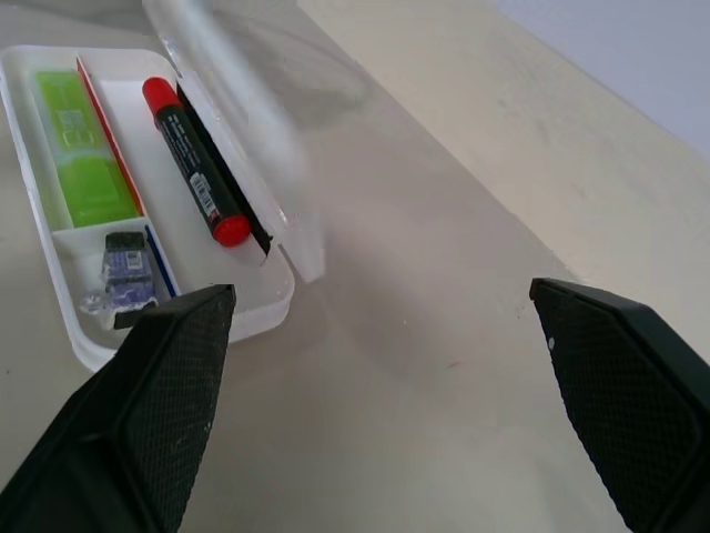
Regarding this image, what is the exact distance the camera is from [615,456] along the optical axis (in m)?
0.072

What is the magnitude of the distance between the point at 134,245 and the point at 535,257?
0.241 metres

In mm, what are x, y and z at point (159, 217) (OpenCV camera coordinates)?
(-97, -25, 222)

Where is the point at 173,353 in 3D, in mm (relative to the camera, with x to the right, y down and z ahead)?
(-28, 14, 68)

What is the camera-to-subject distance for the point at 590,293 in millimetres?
83

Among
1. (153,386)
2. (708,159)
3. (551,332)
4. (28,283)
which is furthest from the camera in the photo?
(708,159)

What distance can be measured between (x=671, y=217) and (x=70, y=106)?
46.8 centimetres

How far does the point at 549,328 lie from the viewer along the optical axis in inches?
3.74

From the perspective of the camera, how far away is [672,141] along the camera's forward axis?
1.672 ft

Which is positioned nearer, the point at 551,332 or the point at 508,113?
the point at 551,332

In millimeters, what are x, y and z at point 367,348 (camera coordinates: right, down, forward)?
(9, 37, 202)

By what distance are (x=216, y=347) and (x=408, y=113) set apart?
1.086ft

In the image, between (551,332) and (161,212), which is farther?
(161,212)

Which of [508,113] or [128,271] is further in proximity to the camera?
[508,113]

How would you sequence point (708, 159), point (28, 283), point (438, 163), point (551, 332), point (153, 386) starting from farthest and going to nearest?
point (708, 159) → point (438, 163) → point (28, 283) → point (551, 332) → point (153, 386)

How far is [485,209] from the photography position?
31.3 cm

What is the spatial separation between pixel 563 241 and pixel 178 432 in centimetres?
30.9

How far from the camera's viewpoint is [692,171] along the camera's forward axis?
1.541 ft

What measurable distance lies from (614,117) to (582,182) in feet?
0.629

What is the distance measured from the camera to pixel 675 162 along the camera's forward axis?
18.62 inches

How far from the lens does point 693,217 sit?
0.401 metres

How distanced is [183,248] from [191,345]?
0.149 m

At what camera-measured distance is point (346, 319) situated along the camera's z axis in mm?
209
